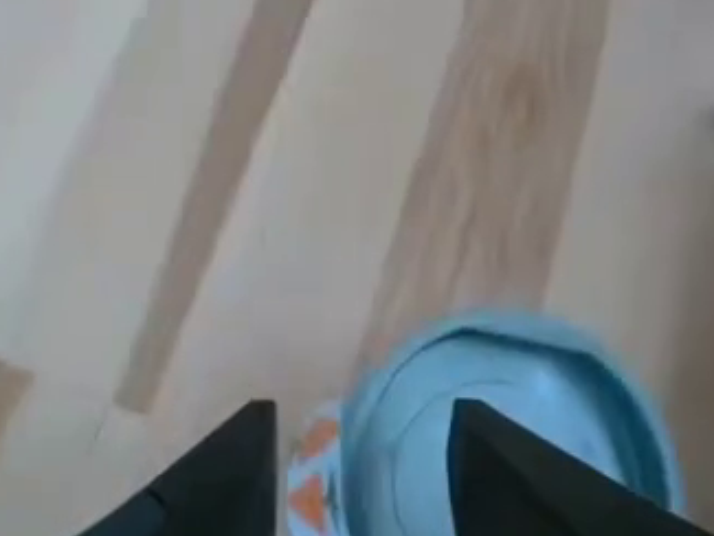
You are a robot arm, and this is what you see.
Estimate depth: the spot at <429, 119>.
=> 213 millimetres
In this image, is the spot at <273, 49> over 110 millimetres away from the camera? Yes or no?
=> Yes
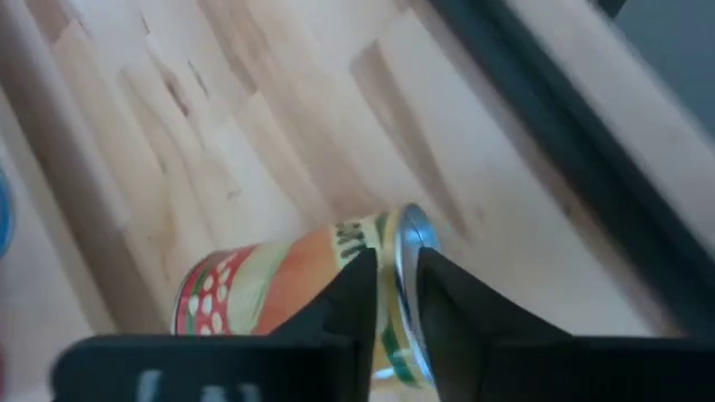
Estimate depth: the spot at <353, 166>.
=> 180 millimetres
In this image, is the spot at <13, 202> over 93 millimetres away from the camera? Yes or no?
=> Yes
